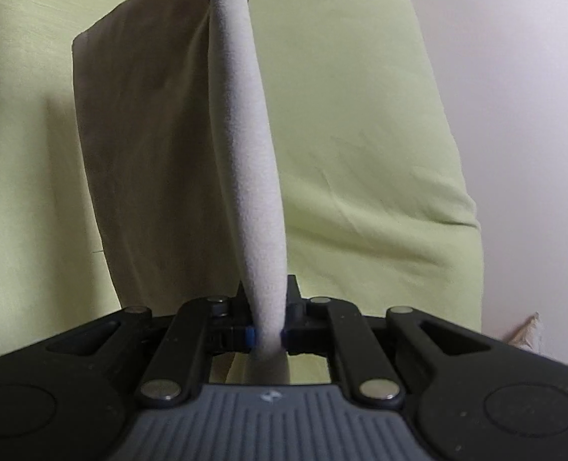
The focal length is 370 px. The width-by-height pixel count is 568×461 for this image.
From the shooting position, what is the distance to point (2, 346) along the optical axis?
0.181 m

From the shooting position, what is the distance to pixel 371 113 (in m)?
0.554

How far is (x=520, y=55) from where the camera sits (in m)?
0.788

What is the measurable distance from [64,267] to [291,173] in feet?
1.305

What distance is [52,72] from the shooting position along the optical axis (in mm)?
253

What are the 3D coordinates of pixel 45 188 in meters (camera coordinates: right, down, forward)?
(-0.181, -0.029, 0.242)

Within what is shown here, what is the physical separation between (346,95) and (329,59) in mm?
69

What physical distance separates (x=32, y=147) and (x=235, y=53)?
219mm

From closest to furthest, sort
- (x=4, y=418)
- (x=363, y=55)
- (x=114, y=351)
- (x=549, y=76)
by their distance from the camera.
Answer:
(x=4, y=418)
(x=114, y=351)
(x=363, y=55)
(x=549, y=76)

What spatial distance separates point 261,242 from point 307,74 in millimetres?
528

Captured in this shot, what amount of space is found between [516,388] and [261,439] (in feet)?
0.149

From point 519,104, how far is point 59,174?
1019 millimetres

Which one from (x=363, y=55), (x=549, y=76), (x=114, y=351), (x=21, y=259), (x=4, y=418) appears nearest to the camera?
(x=4, y=418)

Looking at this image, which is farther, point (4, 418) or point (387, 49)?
point (387, 49)

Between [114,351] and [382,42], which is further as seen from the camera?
[382,42]

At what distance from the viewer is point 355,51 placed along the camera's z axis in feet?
1.821

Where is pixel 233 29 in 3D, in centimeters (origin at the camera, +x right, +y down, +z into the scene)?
(-1.5, -6.1, 10.1)

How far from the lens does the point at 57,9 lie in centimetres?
25.4

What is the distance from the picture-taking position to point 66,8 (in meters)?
0.267

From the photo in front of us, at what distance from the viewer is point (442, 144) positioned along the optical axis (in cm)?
55.6

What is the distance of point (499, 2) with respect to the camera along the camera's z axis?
77.3cm

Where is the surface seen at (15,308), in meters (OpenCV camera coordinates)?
(-0.178, 0.056, 0.199)

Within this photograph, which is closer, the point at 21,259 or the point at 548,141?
the point at 21,259
